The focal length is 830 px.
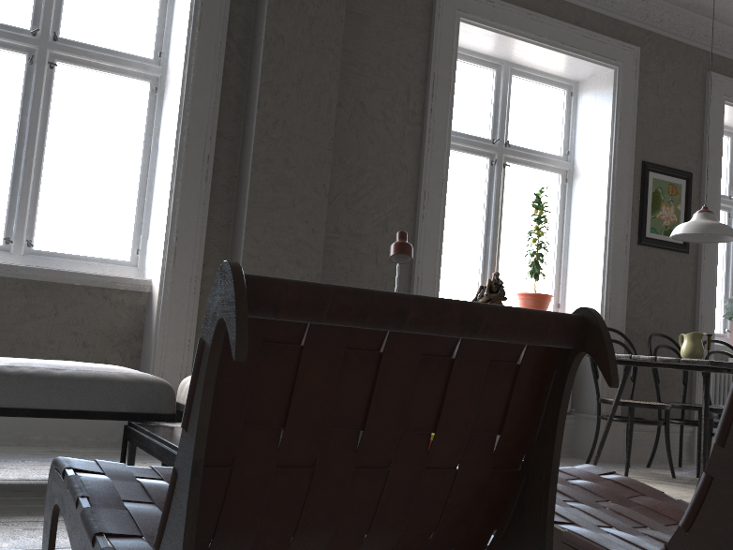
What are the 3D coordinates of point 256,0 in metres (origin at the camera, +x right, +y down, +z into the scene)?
(-0.62, -1.54, 4.63)

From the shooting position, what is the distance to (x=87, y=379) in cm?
310

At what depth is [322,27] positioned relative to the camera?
4615mm

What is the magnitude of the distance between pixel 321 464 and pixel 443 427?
0.17 m

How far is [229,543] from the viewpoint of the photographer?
39.2 inches

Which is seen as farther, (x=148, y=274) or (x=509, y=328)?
(x=148, y=274)

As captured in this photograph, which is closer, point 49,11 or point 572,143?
point 49,11

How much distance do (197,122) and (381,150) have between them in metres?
1.16

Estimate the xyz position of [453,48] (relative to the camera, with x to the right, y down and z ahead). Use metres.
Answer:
(0.55, -1.44, 5.24)

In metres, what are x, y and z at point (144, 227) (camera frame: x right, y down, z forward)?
(-1.25, -0.27, 4.66)

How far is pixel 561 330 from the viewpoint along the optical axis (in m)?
1.05

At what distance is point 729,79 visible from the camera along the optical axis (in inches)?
256

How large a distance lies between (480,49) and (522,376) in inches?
197

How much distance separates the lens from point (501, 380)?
1.09m

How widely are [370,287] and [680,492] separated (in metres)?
2.06

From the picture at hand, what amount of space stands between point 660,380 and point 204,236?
355cm

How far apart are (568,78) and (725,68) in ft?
4.43

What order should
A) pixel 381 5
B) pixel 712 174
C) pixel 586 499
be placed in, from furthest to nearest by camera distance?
pixel 712 174 → pixel 381 5 → pixel 586 499

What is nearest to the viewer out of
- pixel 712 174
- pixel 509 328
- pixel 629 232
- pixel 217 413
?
pixel 217 413

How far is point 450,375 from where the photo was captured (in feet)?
3.44

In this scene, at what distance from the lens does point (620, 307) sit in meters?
5.85

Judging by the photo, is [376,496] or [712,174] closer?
[376,496]

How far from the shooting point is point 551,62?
5898 millimetres
